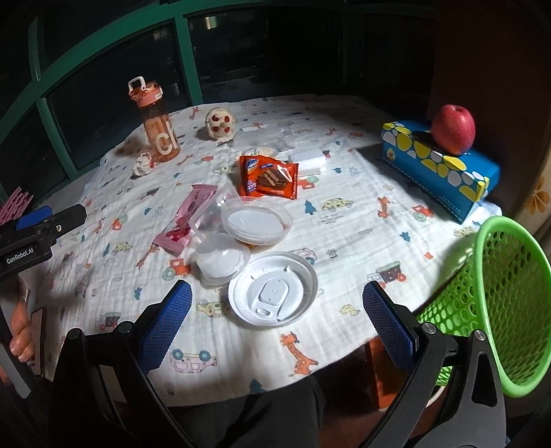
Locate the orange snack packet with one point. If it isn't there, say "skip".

(x=269, y=176)

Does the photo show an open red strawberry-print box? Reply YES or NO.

NO

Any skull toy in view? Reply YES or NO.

YES

